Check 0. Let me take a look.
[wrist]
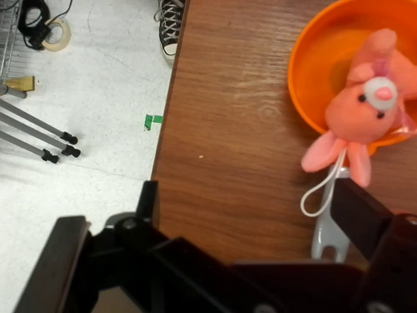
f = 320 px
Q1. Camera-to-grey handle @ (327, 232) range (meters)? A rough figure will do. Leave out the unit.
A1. 0.20

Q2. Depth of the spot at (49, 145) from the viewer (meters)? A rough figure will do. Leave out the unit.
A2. 1.06

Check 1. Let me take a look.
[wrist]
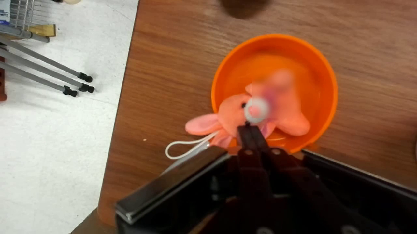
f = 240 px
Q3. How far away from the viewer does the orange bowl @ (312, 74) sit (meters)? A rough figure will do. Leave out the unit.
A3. 0.18

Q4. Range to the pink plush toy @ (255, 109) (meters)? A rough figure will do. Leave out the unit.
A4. 0.16

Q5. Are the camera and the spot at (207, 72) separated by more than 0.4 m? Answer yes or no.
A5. No.

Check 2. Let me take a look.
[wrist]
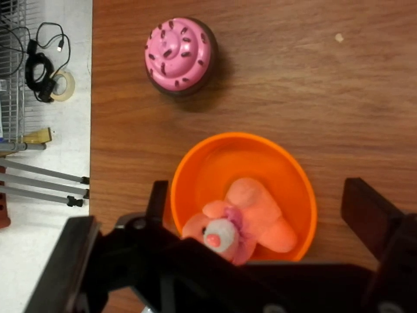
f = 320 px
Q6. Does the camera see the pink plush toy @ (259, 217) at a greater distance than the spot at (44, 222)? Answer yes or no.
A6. No.

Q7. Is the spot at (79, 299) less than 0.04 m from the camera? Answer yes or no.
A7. No.

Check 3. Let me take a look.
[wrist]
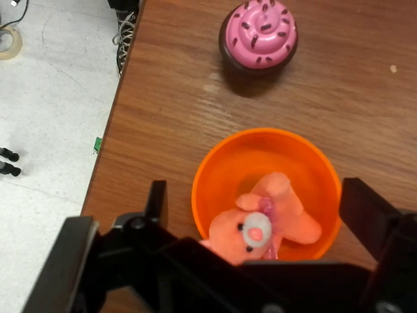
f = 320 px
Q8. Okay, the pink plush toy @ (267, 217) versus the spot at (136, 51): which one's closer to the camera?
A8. pink plush toy @ (267, 217)

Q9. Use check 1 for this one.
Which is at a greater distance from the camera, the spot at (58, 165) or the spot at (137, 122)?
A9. spot at (58, 165)

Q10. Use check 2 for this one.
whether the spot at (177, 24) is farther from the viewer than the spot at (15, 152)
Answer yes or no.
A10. No.

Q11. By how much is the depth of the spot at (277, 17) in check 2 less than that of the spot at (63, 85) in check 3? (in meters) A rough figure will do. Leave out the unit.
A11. 0.82

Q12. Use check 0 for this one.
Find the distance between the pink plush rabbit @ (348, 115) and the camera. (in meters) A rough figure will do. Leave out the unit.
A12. 0.18

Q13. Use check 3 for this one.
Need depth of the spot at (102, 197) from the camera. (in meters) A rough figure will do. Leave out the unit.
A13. 0.23

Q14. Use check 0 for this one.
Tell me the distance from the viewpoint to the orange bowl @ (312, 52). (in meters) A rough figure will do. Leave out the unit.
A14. 0.22

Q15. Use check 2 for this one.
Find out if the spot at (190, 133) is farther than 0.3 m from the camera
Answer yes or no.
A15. No.

